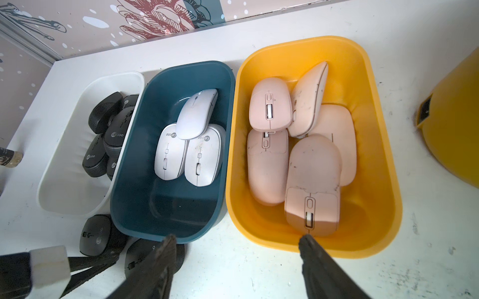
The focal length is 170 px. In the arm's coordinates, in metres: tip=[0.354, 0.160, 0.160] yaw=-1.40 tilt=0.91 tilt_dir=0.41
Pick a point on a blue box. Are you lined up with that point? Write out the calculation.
Blue box: at (129, 207)
Spot straight below the gripper: (262, 235)
Gap right in the image ≈ -0.194 m
Gap up in the image ≈ 0.029 m
Image right, in the arm's axes = (cos(yaw), sin(yaw)) = (cos(-1.40), sin(-1.40)) = (0.170, -0.985)
Image up, in the arm's axes = (-sin(yaw), cos(yaw)) = (0.985, 0.170)
Move = gap right × image right + gap up × image up = -0.194 × (0.170, -0.985) + 0.029 × (0.985, 0.170) = (-0.004, 0.196) m
Goal = tip + move = (0.354, 0.160) + (-0.004, 0.196) = (0.350, 0.356) m
Distance to move = √((-0.004)² + 0.196²) = 0.196 m
Lined up (within 0.02 m)? 0.196 ≥ 0.02, so no
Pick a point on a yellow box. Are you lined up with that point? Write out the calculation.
Yellow box: at (373, 181)
Spot straight below the gripper: (262, 235)
Gap right in the image ≈ 0.118 m
Gap up in the image ≈ 0.051 m
Image right, in the arm's axes = (cos(yaw), sin(yaw)) = (cos(-1.40), sin(-1.40)) = (0.170, -0.985)
Image up, in the arm's axes = (-sin(yaw), cos(yaw)) = (0.985, 0.170)
Move = gap right × image right + gap up × image up = 0.118 × (0.170, -0.985) + 0.051 × (0.985, 0.170) = (0.070, -0.108) m
Goal = tip + move = (0.354, 0.160) + (0.070, -0.108) = (0.424, 0.052) m
Distance to move = √(0.070² + (-0.108)²) = 0.129 m
Lined up (within 0.02 m)? 0.129 ≥ 0.02, so no
